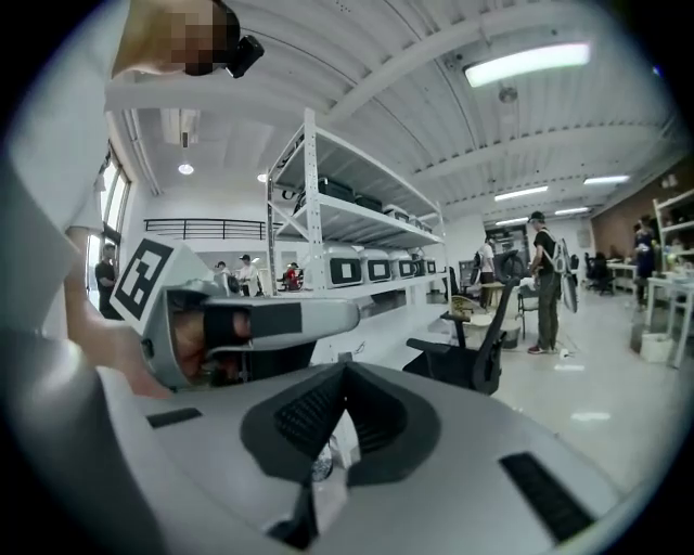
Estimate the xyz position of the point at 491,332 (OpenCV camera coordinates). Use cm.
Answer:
(65.5, 24.9, 58.5)

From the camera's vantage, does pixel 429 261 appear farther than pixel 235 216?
No

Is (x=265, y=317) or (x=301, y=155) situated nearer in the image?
(x=265, y=317)

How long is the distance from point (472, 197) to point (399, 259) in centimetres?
407.2

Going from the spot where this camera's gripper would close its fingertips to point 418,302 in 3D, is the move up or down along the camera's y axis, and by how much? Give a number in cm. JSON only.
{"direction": "down", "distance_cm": 32.9}

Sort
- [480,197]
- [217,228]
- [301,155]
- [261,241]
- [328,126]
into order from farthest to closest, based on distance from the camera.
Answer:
[261,241] → [217,228] → [480,197] → [328,126] → [301,155]

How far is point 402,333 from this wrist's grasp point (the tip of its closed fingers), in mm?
1172

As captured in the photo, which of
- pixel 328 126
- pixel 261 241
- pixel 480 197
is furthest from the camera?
pixel 261 241

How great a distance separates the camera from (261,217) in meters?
5.54

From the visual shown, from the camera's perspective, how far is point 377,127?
62.93 inches

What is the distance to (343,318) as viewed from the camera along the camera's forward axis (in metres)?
0.11

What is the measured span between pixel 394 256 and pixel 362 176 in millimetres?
690

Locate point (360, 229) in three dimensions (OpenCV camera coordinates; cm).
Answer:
(9.0, -35.8, 117.6)

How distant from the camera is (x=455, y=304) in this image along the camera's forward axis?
3.33 metres

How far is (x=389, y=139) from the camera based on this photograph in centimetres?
181.5

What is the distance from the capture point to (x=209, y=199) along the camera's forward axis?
4250mm

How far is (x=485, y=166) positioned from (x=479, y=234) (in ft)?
9.41

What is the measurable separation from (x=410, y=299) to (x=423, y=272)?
78.3cm

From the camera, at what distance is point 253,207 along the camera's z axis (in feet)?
17.30

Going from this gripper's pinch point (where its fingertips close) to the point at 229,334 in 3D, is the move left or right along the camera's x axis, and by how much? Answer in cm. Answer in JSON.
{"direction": "left", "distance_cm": 6.7}

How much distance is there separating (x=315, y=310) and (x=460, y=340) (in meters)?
1.46

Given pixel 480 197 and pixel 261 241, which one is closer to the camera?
pixel 480 197

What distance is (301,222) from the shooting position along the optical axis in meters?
0.85

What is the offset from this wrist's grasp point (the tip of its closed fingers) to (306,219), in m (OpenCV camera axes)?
(-0.214, -0.360, 0.714)

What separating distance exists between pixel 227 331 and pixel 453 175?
153.89 inches

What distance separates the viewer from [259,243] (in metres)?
5.80

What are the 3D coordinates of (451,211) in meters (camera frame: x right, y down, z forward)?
(3.169, -2.024, 4.340)
